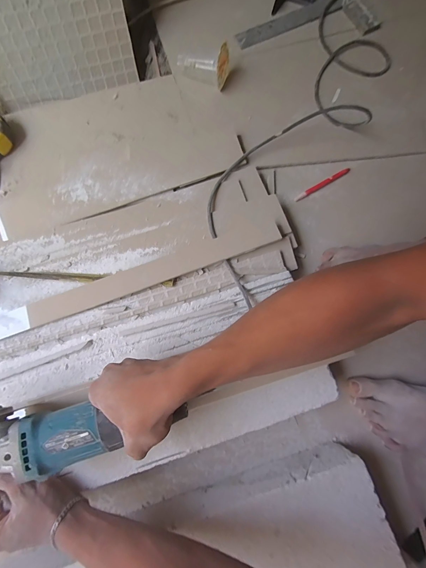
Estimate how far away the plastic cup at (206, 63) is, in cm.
56.5
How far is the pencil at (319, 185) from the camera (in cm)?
54.2
